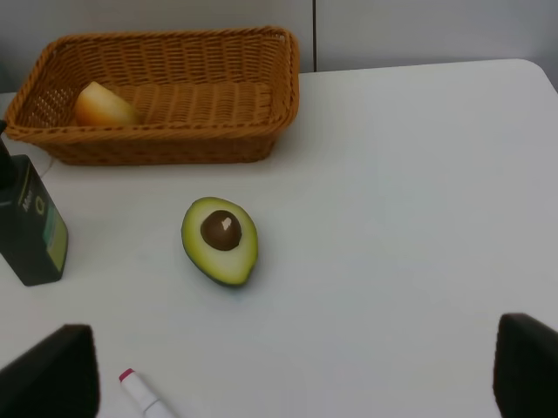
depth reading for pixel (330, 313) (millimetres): 432
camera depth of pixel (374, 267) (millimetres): 461
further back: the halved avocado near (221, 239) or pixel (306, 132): pixel (306, 132)
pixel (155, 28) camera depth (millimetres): 669
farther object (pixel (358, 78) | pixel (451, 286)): pixel (358, 78)
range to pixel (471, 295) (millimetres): 435
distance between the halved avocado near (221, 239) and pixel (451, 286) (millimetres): 197
